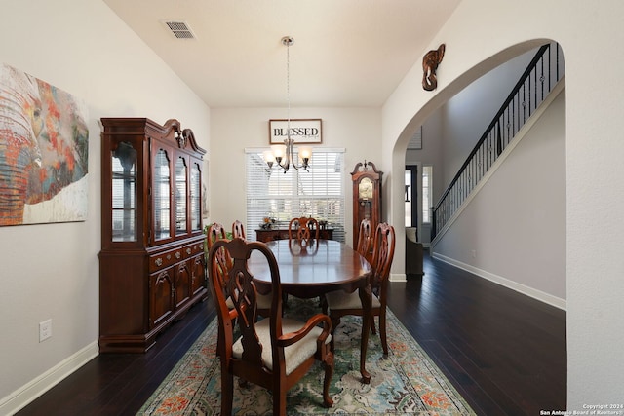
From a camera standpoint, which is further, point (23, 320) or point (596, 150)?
point (23, 320)

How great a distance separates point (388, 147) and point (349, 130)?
873 mm

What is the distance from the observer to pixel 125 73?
9.02 feet

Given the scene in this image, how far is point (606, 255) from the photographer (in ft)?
4.12

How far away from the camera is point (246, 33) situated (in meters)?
2.86

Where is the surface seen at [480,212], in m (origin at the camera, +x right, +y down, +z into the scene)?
(2.97, 0.09, 4.74)

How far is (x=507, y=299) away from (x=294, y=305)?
2.78 meters

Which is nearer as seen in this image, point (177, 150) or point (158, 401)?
point (158, 401)

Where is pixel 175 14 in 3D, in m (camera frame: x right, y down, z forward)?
(-1.31, -1.87, 2.58)

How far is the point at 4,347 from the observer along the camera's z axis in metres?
1.63

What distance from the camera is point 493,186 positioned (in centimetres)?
442

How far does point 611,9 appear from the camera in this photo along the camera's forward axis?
47.9 inches

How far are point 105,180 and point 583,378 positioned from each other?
354 centimetres

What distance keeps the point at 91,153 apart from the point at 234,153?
2.96m

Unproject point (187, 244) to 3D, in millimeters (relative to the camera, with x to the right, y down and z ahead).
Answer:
(-1465, 425, 3160)

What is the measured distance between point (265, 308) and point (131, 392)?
40.4 inches

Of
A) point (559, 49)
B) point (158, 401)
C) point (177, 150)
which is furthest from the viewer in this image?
point (559, 49)

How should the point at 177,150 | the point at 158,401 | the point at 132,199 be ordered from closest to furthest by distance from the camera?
the point at 158,401, the point at 132,199, the point at 177,150

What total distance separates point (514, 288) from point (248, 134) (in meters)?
5.06

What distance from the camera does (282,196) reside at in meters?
5.20

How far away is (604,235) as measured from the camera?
4.15 feet

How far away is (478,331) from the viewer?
8.69ft

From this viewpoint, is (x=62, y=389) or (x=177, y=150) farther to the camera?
(x=177, y=150)
